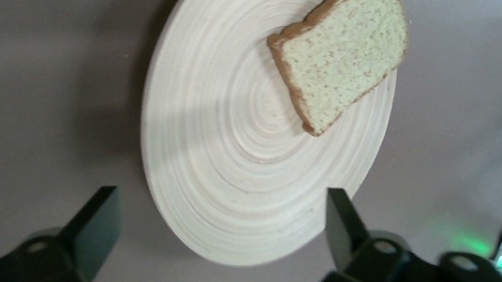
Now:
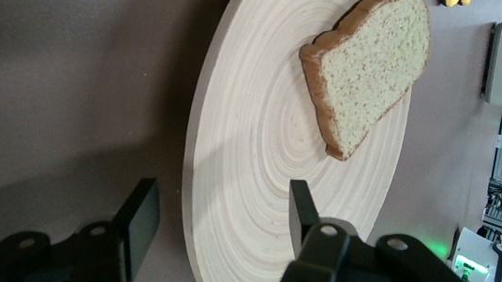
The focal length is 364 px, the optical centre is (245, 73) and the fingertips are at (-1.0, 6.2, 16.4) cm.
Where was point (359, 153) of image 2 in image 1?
[337, 131]
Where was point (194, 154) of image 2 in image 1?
[147, 112]
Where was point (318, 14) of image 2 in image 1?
[285, 8]
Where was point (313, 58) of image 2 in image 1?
[275, 45]
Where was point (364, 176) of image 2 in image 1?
[346, 153]
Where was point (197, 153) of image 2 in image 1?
[150, 112]
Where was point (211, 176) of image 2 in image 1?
[172, 134]
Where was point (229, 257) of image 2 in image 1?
[193, 200]
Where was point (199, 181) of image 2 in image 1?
[156, 135]
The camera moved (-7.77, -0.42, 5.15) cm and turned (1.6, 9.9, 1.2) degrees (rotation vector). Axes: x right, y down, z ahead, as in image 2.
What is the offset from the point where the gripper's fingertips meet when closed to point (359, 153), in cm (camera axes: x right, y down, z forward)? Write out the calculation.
Same point in image 1: (337, 131)
Lens distortion: small
Without the rotation = (337, 131) rotated by (-1.6, -9.9, -1.2) degrees = (274, 138)
Parallax in x = 274 - 359 = -85 px
Pixels from centre = 274 - 245 = 29 px
Depth = (focal length × move right - pixels from centre × move ahead) / parallax = (364 × (-7.77) - 29 × 5.15) / (-85) = (-2828.28 - 149.35) / (-85) = -2977.63 / (-85) = 35.0 cm
Right of the camera = (x - centre x) × depth / focal length = (359 - 245) × 35.0 / 364 = 11.0 cm
Down from the camera = (y - centre y) × depth / focal length = (153 - 73) × 35.0 / 364 = 7.7 cm
Offset = (right, down, depth) - fingertips = (11.0, 7.7, 35.0) - (-1.0, 6.2, 16.4) = (12.0, 1.5, 18.6) cm
Would closing now pinch that exact spot? no
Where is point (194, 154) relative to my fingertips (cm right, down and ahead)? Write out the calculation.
Same point in image 1: (147, 112)
Lens distortion: small
Without the rotation = (147, 112) rotated by (-1.6, -9.9, -1.2) degrees = (76, 128)
Parallax in x = 76 - 194 = -118 px
Pixels from centre = 76 - 245 = -169 px
Depth = (focal length × move right - pixels from centre × move ahead) / parallax = (364 × (-7.77) - (-169) × 5.15) / (-118) = (-2828.28 - (-870.35)) / (-118) = -1957.93 / (-118) = 16.6 cm
Right of the camera = (x - centre x) × depth / focal length = (194 - 245) × 16.6 / 364 = -2.3 cm
Down from the camera = (y - centre y) × depth / focal length = (154 - 73) × 16.6 / 364 = 3.7 cm
Offset = (right, down, depth) - fingertips = (-2.3, 3.7, 16.6) - (-1.0, 6.2, 16.4) = (-1.3, -2.5, 0.2) cm
Would closing now pinch that exact spot? no
